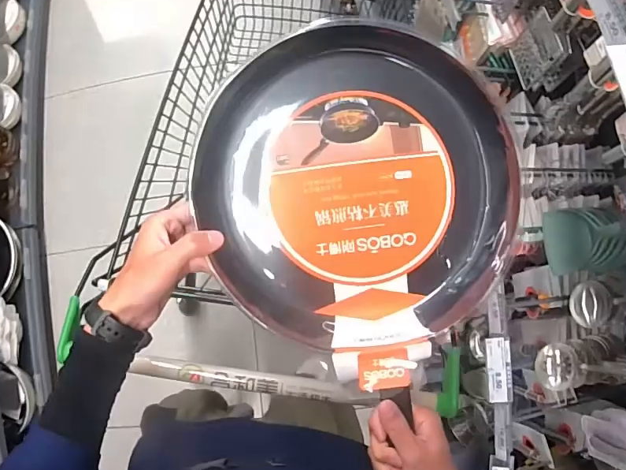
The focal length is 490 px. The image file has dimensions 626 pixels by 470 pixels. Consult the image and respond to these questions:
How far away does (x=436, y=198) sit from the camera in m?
0.445

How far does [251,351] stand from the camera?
1.542 meters

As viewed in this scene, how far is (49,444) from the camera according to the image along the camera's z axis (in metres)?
0.347

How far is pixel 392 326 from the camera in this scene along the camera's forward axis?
1.449ft

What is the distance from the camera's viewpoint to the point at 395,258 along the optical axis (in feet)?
1.488

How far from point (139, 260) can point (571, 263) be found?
628 millimetres

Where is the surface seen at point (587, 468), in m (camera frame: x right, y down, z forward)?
(0.684, 0.514, 0.933)

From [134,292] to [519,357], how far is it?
2.745 feet

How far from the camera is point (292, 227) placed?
17.74 inches

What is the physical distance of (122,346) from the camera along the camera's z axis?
1.302 ft

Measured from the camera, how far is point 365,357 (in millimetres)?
415

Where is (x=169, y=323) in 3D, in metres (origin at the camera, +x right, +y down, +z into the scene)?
(-0.461, 0.281, 1.499)

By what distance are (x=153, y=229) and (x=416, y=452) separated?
12.00 inches

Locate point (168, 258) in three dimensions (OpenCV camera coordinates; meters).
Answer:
(-0.116, 0.018, 0.382)

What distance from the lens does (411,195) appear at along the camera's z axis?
447 millimetres
